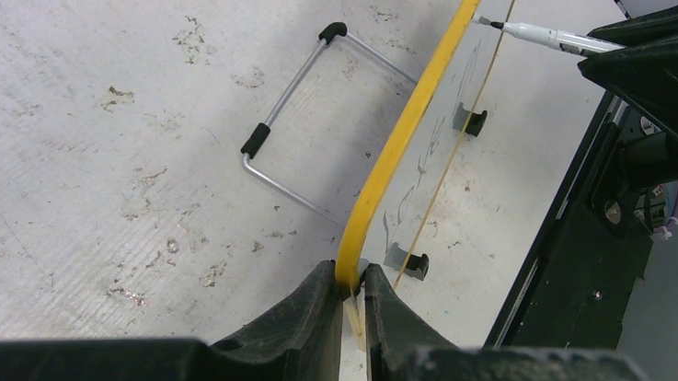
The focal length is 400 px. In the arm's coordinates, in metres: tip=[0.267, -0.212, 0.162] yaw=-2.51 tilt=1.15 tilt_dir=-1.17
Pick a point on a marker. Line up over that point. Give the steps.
Marker: pixel (560, 40)
Spot straight below the gripper: (262, 288)
Offset right in the image ≈ 0.118 m
Offset up in the image ≈ 0.131 m
Image right, in the arm's axes = (cos(yaw), sin(yaw)) = (cos(-2.51), sin(-2.51)) = (-0.807, -0.590)
Image up, in the arm's axes = (-sin(yaw), cos(yaw)) = (0.590, -0.807)
Move = offset right · image right + offset up · image up = 0.118 · (-0.807, -0.590) + 0.131 · (0.590, -0.807) = (-0.018, -0.175) m
Goal = tip + move = (0.267, -0.212) + (-0.018, -0.175) = (0.249, -0.387) m
Distance to move = √((-0.018)² + (-0.175)²) = 0.176 m
Lined up before moving (within 0.02 m)? 0.176 ≥ 0.02, so no
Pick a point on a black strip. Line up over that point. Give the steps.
Black strip: pixel (251, 146)
Spot straight below the gripper: (262, 288)
Offset right in the image ≈ -0.016 m
Offset up in the image ≈ 0.102 m
Image right, in the arm's axes = (cos(yaw), sin(yaw)) = (cos(-2.51), sin(-2.51)) = (-0.807, -0.590)
Image up, in the arm's axes = (-sin(yaw), cos(yaw)) = (0.590, -0.807)
Move = offset right · image right + offset up · image up = -0.016 · (-0.807, -0.590) + 0.102 · (0.590, -0.807) = (0.073, -0.073) m
Goal = tip + move = (0.267, -0.212) + (0.073, -0.073) = (0.340, -0.285) m
Distance to move = √(0.073² + (-0.073)²) = 0.103 m
Lined up before moving (within 0.02 m)? 0.103 ≥ 0.02, so no
